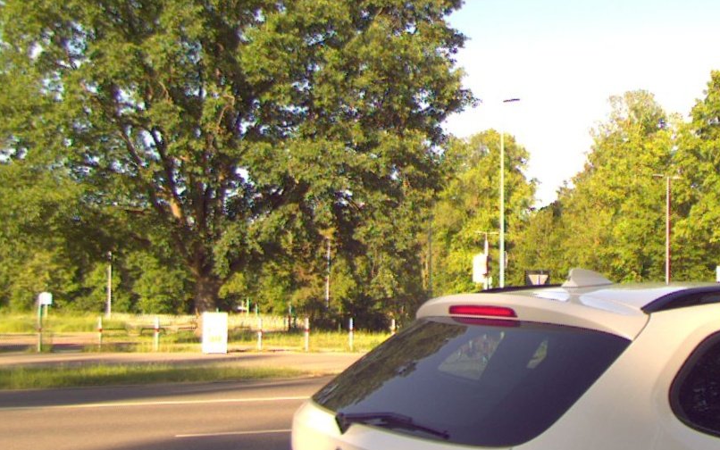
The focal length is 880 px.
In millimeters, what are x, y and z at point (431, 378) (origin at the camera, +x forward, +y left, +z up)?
(2306, -192, -391)

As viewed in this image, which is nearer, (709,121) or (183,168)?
(183,168)

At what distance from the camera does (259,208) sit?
37.4 meters

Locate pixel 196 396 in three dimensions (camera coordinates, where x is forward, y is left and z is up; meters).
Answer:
(12.64, 2.26, -2.33)

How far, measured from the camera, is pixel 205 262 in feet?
127

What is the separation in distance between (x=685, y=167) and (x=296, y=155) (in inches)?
1949

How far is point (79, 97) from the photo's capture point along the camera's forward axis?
3237 cm

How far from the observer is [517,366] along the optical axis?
2.15 m

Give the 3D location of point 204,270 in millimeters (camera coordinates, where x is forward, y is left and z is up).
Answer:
(38878, 6541, -1936)

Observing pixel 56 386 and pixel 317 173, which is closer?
pixel 56 386

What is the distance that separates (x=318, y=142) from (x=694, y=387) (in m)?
29.7

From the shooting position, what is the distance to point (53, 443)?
866cm

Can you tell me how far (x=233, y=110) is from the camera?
34615 millimetres

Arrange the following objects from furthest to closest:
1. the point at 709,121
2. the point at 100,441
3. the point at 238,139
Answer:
1. the point at 709,121
2. the point at 238,139
3. the point at 100,441

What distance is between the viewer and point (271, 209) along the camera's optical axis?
35847mm

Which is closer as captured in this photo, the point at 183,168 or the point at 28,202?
the point at 28,202

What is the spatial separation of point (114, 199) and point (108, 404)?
2701cm

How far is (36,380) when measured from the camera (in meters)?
16.0

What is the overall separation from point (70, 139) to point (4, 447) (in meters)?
25.9

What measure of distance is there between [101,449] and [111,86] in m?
27.3

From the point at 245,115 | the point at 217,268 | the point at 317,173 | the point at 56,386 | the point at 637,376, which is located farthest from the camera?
the point at 245,115

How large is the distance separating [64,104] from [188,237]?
751 cm

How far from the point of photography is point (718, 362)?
2.15 m
